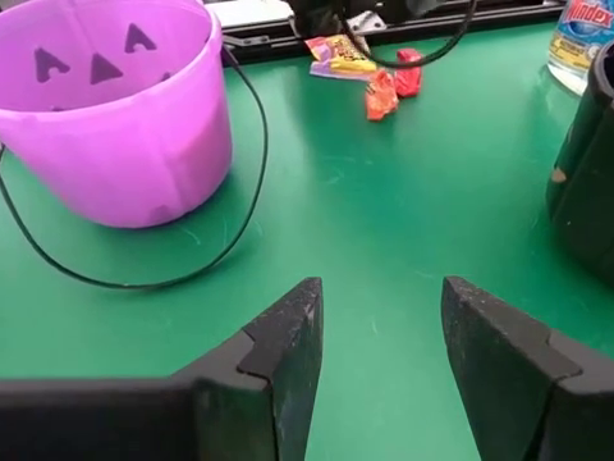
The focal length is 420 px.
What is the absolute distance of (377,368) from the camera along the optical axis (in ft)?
0.92

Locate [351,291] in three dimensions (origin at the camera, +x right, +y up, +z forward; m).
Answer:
(0.034, -0.046, 0.317)

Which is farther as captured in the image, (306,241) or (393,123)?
(393,123)

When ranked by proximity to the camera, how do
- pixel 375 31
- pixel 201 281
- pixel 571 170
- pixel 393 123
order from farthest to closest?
pixel 375 31, pixel 393 123, pixel 201 281, pixel 571 170

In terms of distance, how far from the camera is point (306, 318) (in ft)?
0.26

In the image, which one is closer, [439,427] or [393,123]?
[439,427]

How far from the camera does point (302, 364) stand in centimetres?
7.8

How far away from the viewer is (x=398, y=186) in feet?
1.25

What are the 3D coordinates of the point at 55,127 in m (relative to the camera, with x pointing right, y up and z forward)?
(-0.142, 0.059, 0.247)

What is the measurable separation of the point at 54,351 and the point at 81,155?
0.459 ft

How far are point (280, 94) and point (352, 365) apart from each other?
32.4 cm

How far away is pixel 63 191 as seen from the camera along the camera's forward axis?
0.31m

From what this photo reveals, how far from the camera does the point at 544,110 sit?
439 millimetres

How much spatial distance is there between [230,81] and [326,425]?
397mm

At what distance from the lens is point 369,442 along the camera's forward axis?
0.25 metres

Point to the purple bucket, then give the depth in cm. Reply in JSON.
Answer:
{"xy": [101, 115], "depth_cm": 24.7}

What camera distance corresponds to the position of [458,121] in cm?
43.5

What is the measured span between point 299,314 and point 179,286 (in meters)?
0.27
